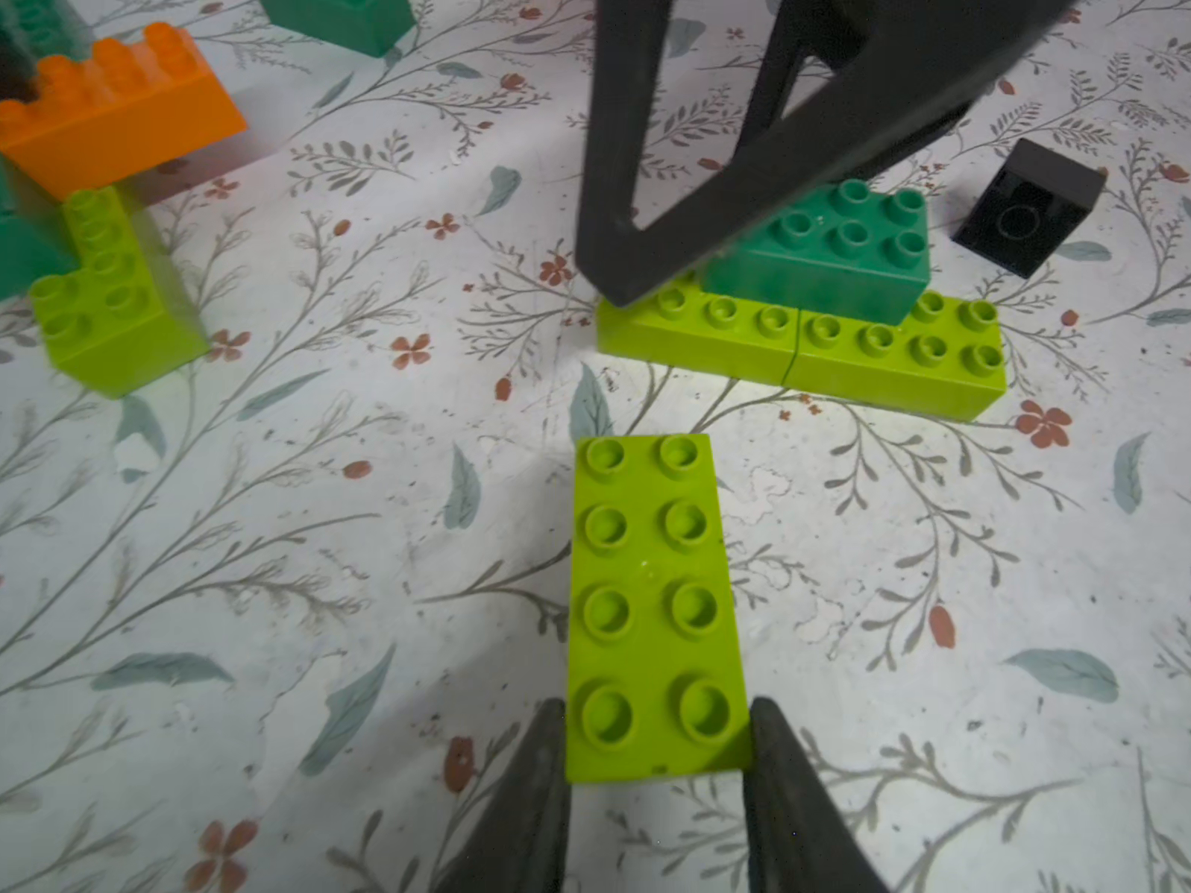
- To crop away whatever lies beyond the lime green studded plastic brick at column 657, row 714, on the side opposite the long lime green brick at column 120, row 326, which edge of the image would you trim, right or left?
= right
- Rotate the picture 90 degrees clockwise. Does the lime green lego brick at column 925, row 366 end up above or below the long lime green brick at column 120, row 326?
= below
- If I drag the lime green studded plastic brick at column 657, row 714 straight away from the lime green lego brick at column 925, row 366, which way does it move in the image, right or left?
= left
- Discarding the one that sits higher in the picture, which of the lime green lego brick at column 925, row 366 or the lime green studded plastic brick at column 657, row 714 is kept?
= the lime green studded plastic brick
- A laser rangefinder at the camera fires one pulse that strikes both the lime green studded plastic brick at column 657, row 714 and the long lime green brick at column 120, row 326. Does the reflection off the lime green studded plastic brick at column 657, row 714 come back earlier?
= yes
